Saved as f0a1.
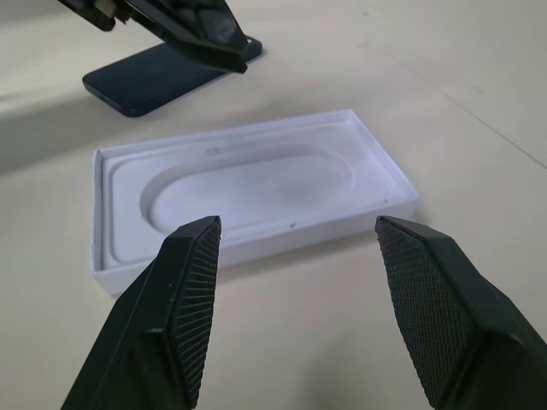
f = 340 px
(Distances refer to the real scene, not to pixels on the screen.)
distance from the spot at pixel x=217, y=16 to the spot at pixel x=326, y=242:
11.9 centimetres.
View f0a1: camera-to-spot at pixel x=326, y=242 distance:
18.0 centimetres.
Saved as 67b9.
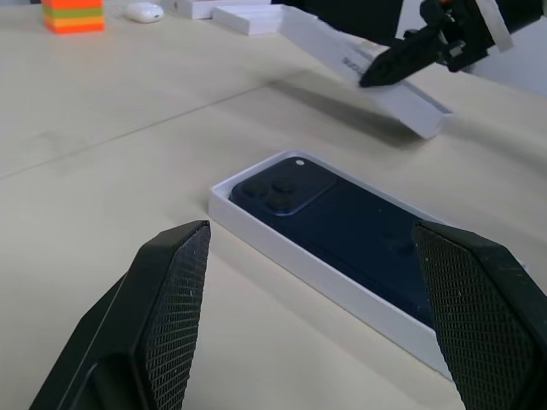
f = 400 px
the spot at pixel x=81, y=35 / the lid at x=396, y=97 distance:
38.6 centimetres.
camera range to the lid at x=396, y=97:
35.1 centimetres.
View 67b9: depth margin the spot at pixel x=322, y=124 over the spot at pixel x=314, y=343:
19.0 centimetres.
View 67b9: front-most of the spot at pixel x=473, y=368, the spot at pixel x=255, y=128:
The spot at pixel x=473, y=368.
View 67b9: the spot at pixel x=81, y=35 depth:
47.7 centimetres.
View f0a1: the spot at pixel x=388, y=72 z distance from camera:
30.8 centimetres.
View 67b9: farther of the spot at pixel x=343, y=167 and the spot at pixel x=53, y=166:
The spot at pixel x=343, y=167.
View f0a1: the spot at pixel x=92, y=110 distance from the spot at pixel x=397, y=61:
27.8 centimetres.
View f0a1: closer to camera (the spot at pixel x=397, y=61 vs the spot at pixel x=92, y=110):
The spot at pixel x=92, y=110.
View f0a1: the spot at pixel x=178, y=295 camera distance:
6.4 centimetres.
